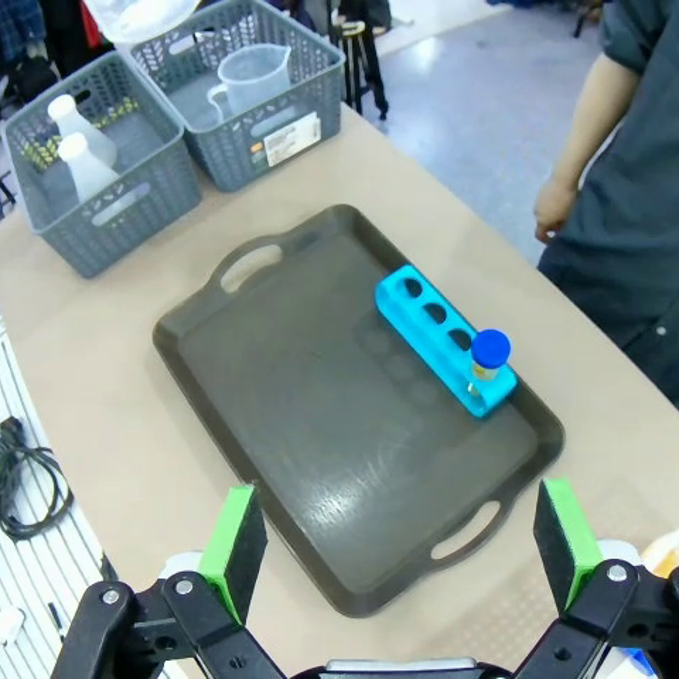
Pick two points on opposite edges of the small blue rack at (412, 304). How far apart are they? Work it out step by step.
Physical span: about 17.0 cm
Edges: (386, 279), (500, 401)
Span in the image = sqrt((500 - 386)^2 + (401 - 279)^2) = 167 px
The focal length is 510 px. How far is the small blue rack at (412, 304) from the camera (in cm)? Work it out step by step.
Depth = focal length * physical span / span in the image = 510 * 17.0 / 167 = 51.9 cm
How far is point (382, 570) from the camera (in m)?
0.47
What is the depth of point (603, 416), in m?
0.53
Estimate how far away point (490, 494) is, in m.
0.49
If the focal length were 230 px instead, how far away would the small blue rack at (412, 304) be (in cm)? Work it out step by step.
Depth = focal length * physical span / span in the image = 230 * 17.0 / 167 = 23.4 cm
